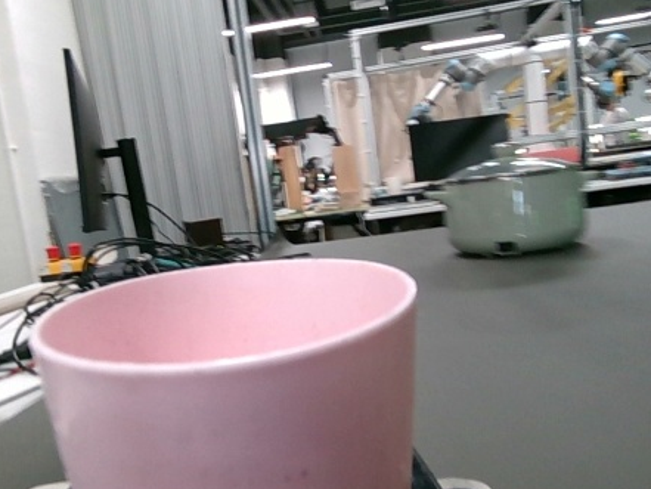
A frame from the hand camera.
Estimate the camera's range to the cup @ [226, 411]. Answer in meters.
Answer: 0.079
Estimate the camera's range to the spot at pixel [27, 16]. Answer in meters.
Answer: 2.420
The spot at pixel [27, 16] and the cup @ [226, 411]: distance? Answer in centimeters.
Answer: 284.7
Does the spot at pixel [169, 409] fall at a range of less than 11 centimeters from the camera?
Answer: yes
